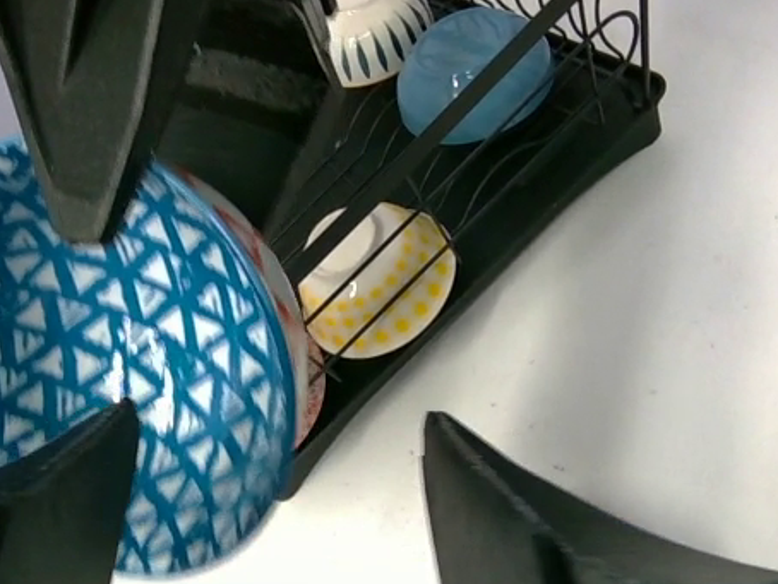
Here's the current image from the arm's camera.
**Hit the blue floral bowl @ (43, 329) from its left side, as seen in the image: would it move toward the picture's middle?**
Yes

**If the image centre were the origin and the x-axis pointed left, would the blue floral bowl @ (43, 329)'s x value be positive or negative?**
Positive

